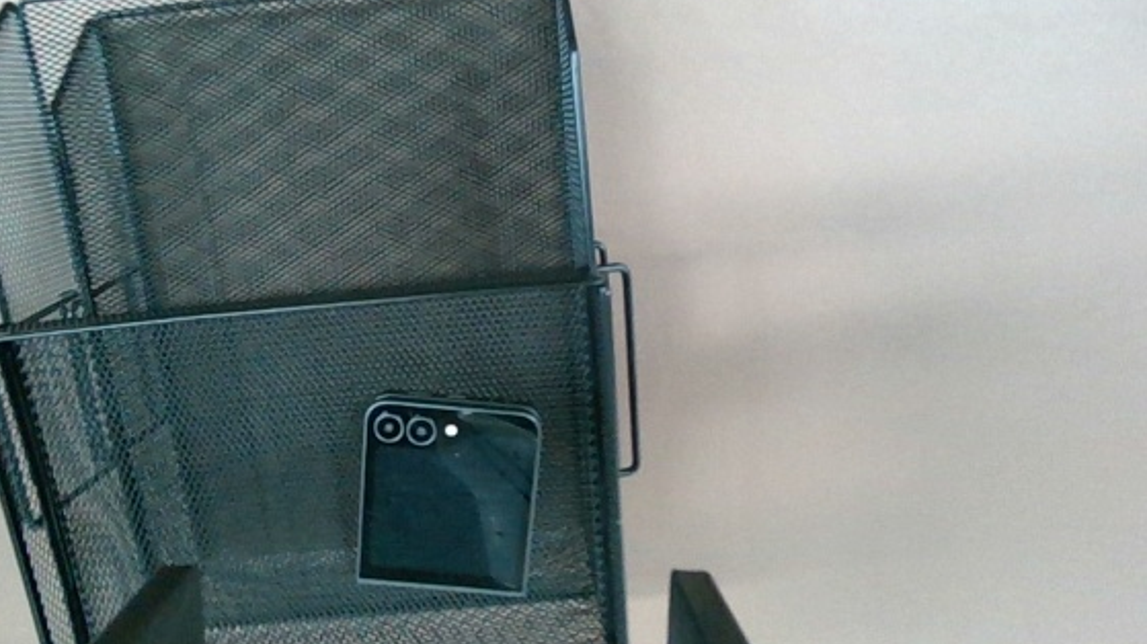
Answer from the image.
I'm about to grab the small black flip phone at (x=450, y=497). How wide is it?
About 7.1 cm.
how far away is the small black flip phone at (x=450, y=497) from the camera in this shot
Maybe 32.8 cm.
